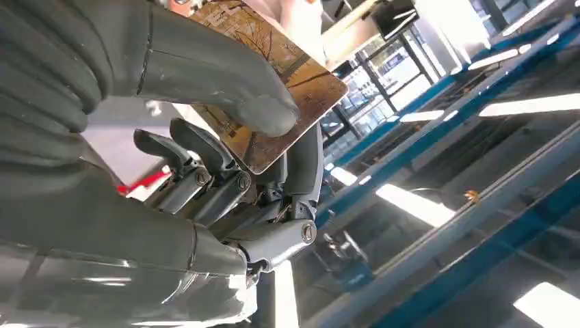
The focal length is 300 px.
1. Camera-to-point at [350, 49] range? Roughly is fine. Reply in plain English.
It's roughly 9 feet from the lens.
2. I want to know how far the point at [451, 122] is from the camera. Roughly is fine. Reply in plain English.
Looks like 13 feet.
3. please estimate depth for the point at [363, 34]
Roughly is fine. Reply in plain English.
It's 9 feet away.
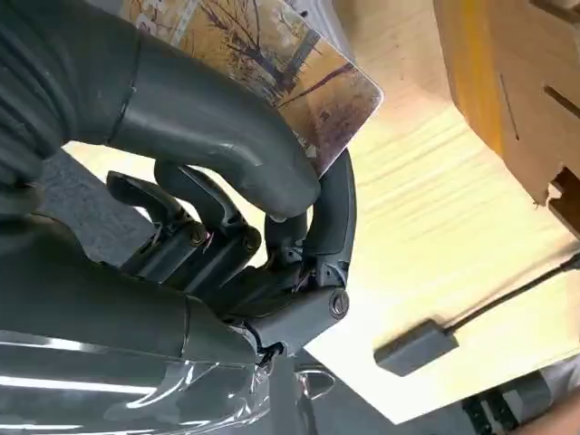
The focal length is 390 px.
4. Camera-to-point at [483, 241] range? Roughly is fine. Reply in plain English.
It's roughly 1 foot from the lens.
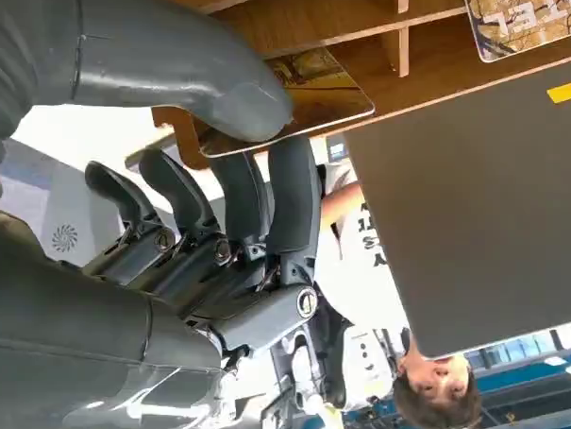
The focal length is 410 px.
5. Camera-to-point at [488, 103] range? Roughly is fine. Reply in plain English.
It's roughly 1 foot from the lens.
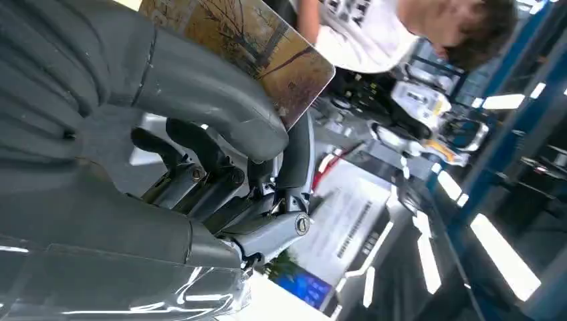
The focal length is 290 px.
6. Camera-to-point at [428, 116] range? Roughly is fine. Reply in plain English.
It's roughly 6 feet from the lens.
